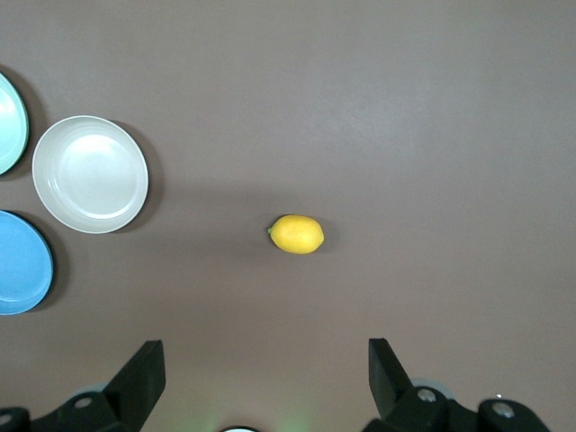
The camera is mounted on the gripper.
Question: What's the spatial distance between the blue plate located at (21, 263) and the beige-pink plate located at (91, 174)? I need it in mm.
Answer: Just about 220 mm.

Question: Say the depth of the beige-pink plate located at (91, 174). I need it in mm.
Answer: The depth is 597 mm.

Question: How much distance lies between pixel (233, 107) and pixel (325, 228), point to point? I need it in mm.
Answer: It comes to 255 mm.

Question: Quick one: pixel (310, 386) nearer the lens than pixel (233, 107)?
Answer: Nope.

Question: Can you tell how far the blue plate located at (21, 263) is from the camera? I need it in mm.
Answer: Approximately 631 mm.

